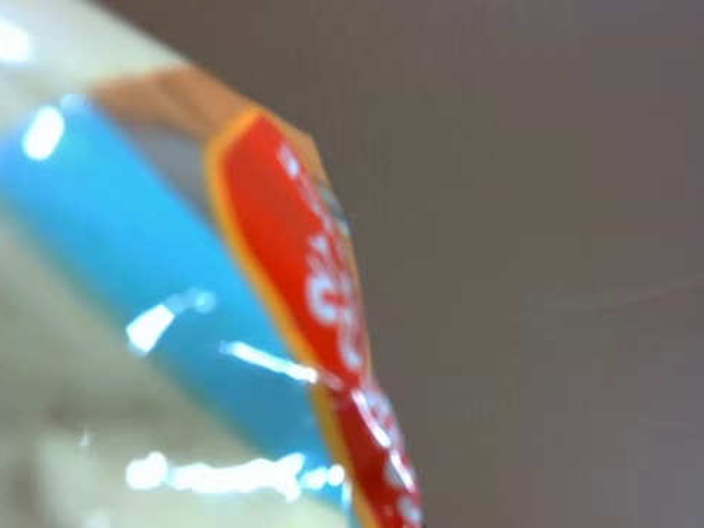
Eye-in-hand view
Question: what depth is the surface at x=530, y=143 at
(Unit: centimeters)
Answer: 27.0

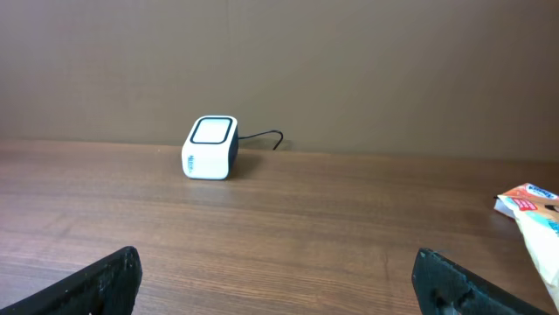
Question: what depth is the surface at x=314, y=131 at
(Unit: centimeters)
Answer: 62.4

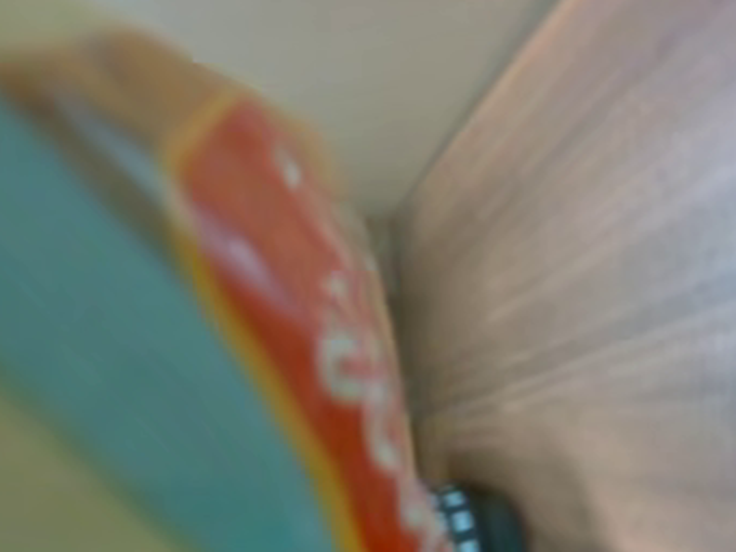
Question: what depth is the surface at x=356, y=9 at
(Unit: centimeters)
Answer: 50.9

